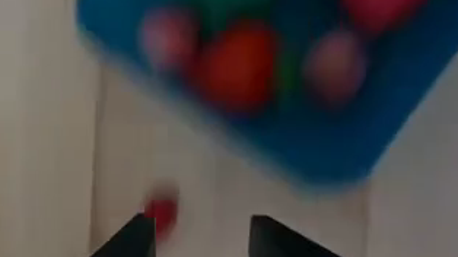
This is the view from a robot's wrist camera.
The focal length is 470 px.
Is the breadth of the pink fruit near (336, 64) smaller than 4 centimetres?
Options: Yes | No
Yes
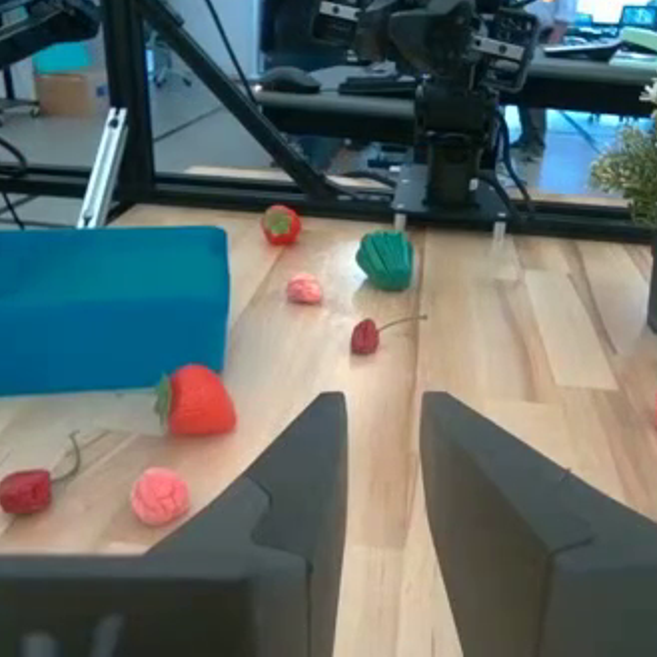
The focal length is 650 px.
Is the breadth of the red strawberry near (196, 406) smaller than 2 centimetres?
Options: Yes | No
No
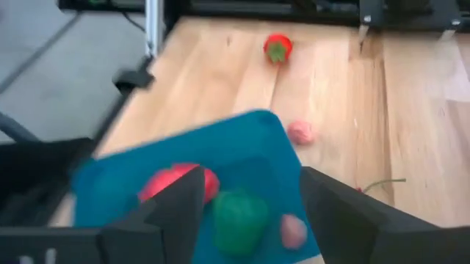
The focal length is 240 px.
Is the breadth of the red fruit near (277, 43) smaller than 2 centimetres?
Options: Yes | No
No
